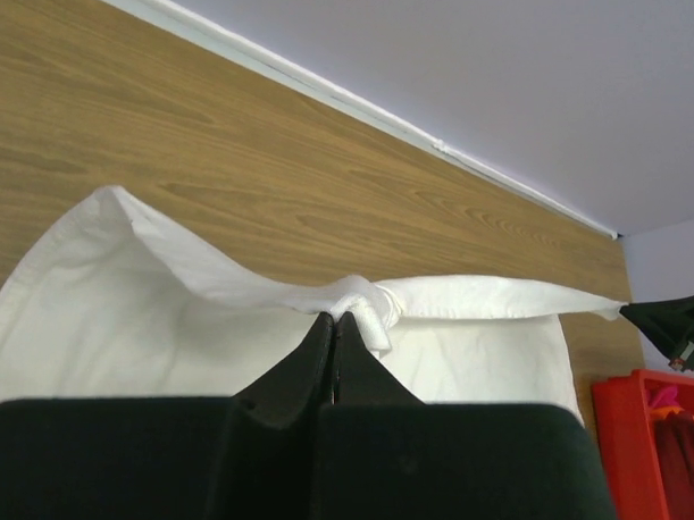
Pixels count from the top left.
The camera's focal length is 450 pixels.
Question: Along the camera's viewing axis, how much farther is the surface at x=166, y=106 than the surface at x=540, y=424? In cm, please. Roughly is fine.
Answer: Approximately 33 cm.

Question: What is the Euclidean distance between the surface at x=166, y=106 and the surface at x=540, y=424? In cm, please. Roughly is fine.
Answer: Approximately 40 cm.

Question: ok so the surface at x=423, y=175 and the surface at x=667, y=19, which one is further away from the camera in this shot
Answer: The surface at x=423, y=175.

